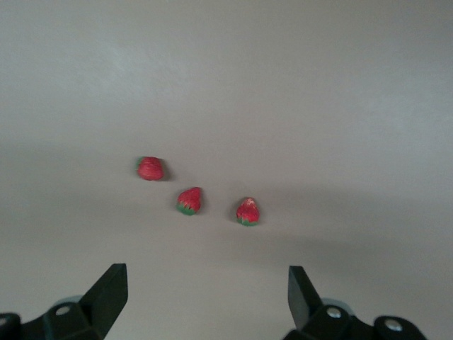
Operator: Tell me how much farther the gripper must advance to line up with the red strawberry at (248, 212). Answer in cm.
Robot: 19.1cm
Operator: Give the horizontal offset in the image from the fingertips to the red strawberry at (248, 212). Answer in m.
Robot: right 0.038m
